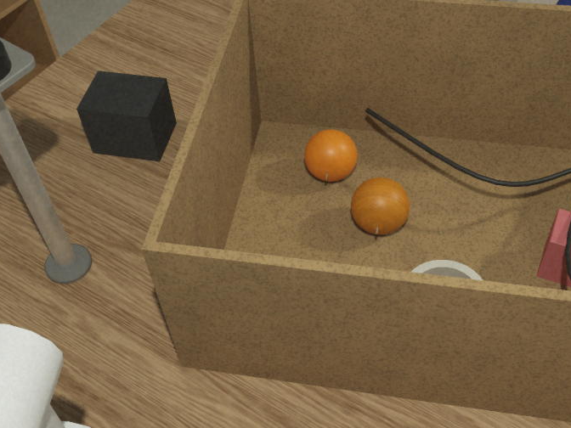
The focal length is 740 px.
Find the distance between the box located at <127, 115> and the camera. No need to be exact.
Around 95 cm.
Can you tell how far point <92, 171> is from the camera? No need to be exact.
Around 101 cm.
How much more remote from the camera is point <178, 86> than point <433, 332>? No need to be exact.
Around 45 cm.
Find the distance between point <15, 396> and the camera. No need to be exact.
Around 47 cm.
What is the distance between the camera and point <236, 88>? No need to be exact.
Around 88 cm.
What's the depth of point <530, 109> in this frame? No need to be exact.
Around 94 cm.
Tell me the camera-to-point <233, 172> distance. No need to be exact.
Around 91 cm.
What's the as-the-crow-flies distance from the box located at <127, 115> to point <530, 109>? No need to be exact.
Around 52 cm.
